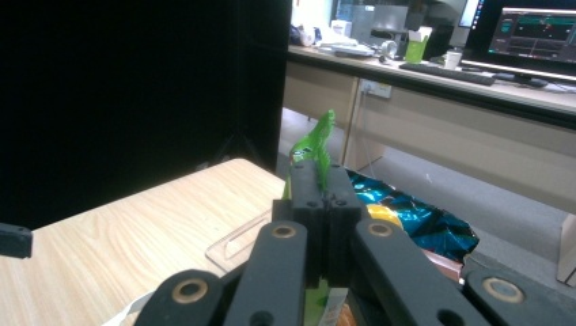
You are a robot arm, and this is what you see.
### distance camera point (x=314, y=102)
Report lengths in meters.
1.900

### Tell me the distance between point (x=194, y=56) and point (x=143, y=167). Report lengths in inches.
21.8

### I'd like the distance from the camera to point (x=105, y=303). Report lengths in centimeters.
37.2

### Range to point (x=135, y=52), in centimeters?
114.6

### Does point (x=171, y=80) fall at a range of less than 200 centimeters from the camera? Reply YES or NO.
YES

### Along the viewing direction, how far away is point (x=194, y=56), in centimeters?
133.4

